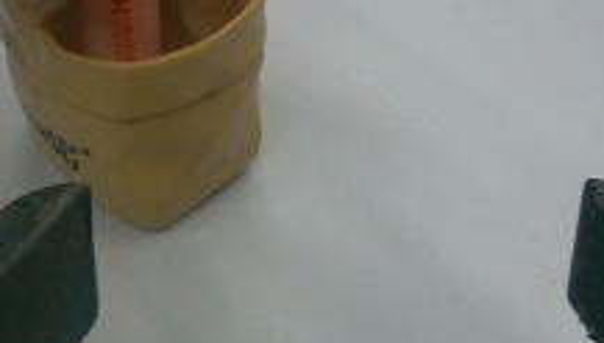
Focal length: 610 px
Query: How far is the tan holder near (148,121) from me, looking through this camera? Use cm. Return JSON.
Result: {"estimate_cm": 15.4}
Query: Distance of the surface at (96,163) from the lens? Use cm. Return JSON.
Result: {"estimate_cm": 17.0}
Query: Estimate how far from the lens the surface at (260,230) is. Use cm. Return JSON.
Result: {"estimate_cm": 20.4}
Query: dist the surface at (391,313) to the tan holder near (148,121)? Use cm. Return JSON.
Result: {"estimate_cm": 9.6}
